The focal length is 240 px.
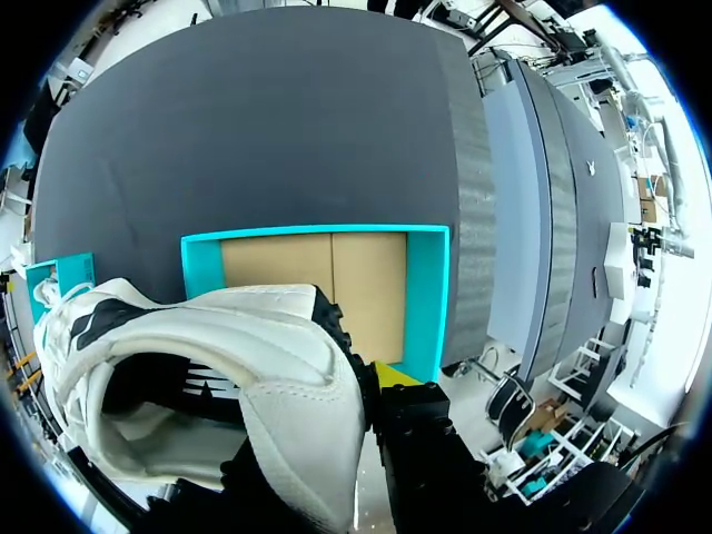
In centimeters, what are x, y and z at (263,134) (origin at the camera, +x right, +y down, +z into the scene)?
(-17.2, -26.2, 36.5)

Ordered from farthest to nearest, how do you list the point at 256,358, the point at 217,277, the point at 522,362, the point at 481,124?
the point at 522,362 → the point at 481,124 → the point at 217,277 → the point at 256,358

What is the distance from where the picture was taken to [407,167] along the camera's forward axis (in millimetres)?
430

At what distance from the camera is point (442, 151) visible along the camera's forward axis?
43.9 centimetres

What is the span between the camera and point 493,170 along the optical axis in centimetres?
47.7

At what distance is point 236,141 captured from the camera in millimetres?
356

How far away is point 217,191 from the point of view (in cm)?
36.6

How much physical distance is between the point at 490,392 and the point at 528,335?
1.477 metres

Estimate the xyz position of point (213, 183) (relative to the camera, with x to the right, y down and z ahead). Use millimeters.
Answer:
(-264, -168, 361)

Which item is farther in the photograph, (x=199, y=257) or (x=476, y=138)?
(x=476, y=138)

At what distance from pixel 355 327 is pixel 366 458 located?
1.841 metres

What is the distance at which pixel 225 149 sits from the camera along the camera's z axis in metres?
0.354

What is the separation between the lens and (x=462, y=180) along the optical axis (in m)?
0.461

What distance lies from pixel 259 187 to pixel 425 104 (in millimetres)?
404

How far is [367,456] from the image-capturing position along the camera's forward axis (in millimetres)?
1537

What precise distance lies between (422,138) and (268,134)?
0.312 m

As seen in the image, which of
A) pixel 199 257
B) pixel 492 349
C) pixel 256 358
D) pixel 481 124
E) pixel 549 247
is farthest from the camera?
pixel 492 349

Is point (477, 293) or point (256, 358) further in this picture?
point (477, 293)

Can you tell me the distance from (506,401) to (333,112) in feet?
4.324

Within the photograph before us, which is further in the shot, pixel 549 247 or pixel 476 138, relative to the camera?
pixel 549 247

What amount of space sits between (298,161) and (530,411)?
1199 mm

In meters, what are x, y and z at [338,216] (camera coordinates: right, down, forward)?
(-0.028, -0.103, 0.420)

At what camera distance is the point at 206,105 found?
0.322 meters
